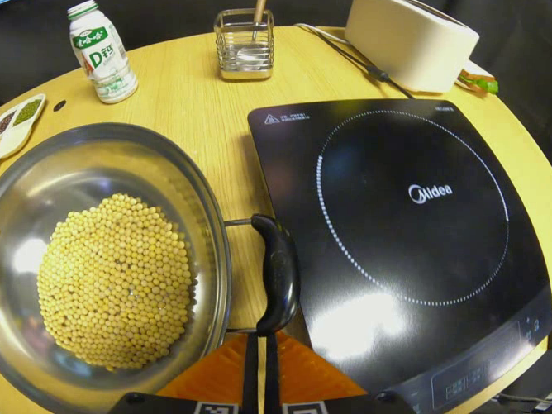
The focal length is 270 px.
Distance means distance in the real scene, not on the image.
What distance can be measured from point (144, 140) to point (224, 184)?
9.0 cm

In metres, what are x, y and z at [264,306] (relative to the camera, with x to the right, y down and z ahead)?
(-0.008, 0.086, 0.190)

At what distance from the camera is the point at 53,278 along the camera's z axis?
0.176 m

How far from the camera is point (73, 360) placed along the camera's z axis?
0.139 meters

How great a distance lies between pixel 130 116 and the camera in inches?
11.88

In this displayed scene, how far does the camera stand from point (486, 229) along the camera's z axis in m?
0.171

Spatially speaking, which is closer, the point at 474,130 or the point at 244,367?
the point at 244,367

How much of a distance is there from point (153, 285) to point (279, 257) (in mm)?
120

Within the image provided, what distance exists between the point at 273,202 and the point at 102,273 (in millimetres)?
162

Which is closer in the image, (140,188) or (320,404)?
(320,404)

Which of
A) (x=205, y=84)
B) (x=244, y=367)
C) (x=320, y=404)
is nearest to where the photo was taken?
(x=320, y=404)

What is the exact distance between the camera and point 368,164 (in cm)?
19.7

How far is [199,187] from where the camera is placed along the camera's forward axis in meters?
0.170

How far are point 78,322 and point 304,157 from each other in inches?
9.88

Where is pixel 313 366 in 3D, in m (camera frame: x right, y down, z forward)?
(0.018, 0.079, 0.095)

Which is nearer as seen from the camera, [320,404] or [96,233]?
[320,404]

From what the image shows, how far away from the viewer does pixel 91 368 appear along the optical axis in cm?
14.0

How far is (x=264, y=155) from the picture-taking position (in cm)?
20.1

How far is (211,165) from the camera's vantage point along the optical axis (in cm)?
26.3

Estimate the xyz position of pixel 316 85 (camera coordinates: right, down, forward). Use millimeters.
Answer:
(59, -191, 329)

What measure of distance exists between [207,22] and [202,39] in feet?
0.416

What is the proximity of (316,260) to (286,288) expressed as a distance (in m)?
0.043

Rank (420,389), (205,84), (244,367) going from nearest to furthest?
(244,367)
(420,389)
(205,84)
